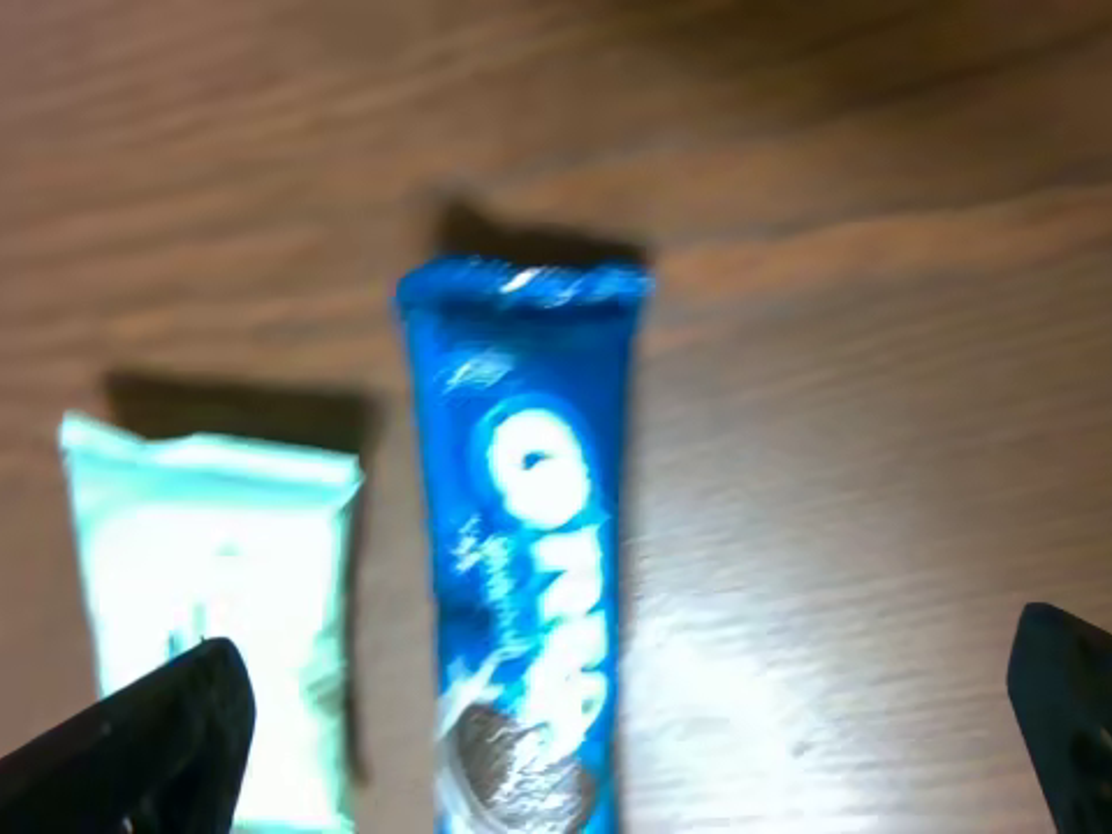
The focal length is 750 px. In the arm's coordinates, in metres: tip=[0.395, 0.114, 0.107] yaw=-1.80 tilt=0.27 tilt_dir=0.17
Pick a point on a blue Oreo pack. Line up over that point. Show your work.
Blue Oreo pack: at (517, 332)
Spot straight below the gripper: (659, 462)
Offset right in the picture ~ -0.033 m
Offset up in the picture ~ 0.039 m
Picture right, in the arm's axes = (cos(yaw), sin(yaw)) = (cos(-1.80), sin(-1.80)) = (-0.227, -0.974)
Picture up, in the arm's axes = (-sin(yaw), cos(yaw)) = (0.974, -0.227)
Move = offset right * picture right + offset up * picture up = -0.033 * (-0.227, -0.974) + 0.039 * (0.974, -0.227) = (0.045, 0.023) m
Target = tip + move = (0.395, 0.114) + (0.045, 0.023) = (0.440, 0.137) m
Distance to move = sqrt(0.045**2 + 0.023**2) = 0.051 m
Lined up to begin with (within 0.02 m)? 0.051 >= 0.02, so no
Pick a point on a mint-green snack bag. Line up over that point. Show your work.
Mint-green snack bag: at (209, 510)
Spot straight below the gripper: (659, 462)
Offset right in the picture ~ -0.123 m
Offset up in the picture ~ -0.011 m
Picture right, in the arm's axes = (cos(yaw), sin(yaw)) = (cos(-1.80), sin(-1.80)) = (-0.227, -0.974)
Picture up, in the arm's axes = (-sin(yaw), cos(yaw)) = (0.974, -0.227)
Move = offset right * picture right + offset up * picture up = -0.123 * (-0.227, -0.974) + (-0.011) * (0.974, -0.227) = (0.017, 0.122) m
Target = tip + move = (0.395, 0.114) + (0.017, 0.122) = (0.412, 0.236) m
Distance to move = sqrt(0.017**2 + 0.122**2) = 0.123 m
Lined up to begin with (within 0.02 m)? 0.123 >= 0.02, so no
